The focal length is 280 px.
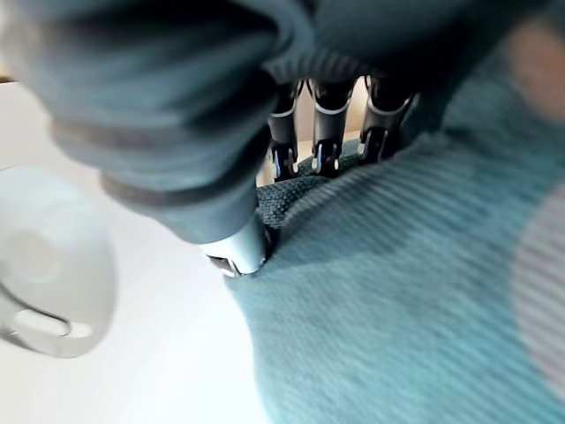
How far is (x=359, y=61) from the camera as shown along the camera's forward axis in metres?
0.060

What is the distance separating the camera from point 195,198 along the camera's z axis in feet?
0.202

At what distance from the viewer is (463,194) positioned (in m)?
0.059

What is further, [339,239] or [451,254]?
[339,239]

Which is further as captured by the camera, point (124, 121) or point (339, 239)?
point (339, 239)

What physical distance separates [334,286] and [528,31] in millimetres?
85

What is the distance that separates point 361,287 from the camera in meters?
0.096

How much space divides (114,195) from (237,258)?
3.9 cm

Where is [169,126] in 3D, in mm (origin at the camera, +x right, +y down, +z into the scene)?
(-17, -17, 48)

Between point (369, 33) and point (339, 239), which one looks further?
point (339, 239)

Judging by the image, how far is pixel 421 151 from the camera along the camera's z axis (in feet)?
0.224

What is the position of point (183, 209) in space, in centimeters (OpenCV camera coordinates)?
(-1.9, -0.4, 6.2)

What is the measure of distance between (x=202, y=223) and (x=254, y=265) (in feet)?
0.108

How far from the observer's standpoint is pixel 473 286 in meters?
0.058

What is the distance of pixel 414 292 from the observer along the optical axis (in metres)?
0.067

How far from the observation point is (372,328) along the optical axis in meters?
0.097

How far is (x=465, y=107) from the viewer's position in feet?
0.194

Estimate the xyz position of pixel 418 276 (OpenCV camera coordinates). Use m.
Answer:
(0.036, 0.012, 0.066)

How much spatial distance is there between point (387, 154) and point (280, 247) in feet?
0.166

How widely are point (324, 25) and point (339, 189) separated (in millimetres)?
45

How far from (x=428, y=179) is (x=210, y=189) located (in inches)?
1.97
